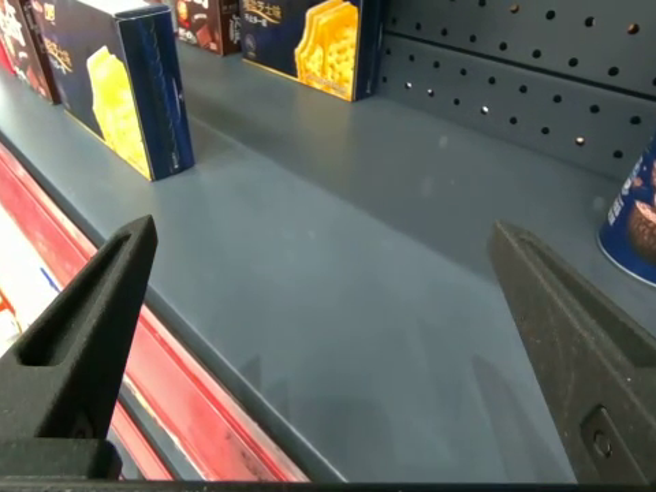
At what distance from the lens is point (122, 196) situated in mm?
297

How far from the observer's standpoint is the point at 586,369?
0.087 m

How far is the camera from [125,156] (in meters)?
0.327

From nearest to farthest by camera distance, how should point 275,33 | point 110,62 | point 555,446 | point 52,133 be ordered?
point 555,446, point 110,62, point 52,133, point 275,33

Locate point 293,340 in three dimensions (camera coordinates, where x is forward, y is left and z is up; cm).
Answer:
(21.9, 1.7, -4.6)

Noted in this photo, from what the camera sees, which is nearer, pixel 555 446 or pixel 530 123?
pixel 555 446

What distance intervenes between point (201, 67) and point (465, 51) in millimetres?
268

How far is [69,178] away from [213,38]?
11.25 inches

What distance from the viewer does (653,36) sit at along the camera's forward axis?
31.7cm

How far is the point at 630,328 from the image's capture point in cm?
8.9

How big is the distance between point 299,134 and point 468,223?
15.4 cm

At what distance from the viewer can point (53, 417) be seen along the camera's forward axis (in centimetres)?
6.6

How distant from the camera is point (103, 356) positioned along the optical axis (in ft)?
0.283

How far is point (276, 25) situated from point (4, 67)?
0.991 feet

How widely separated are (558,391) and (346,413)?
4.44 inches

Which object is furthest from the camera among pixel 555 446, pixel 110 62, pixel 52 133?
pixel 52 133

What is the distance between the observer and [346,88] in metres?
0.440

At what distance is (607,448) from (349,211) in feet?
0.742

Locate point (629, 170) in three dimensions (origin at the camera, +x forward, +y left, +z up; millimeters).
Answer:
(363, -231, 59)

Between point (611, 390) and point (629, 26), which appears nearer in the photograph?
point (611, 390)

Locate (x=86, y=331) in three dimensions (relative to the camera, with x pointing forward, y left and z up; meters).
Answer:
(0.081, 0.045, -0.016)

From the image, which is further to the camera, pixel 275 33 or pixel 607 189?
pixel 275 33

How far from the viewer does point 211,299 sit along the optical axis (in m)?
0.234
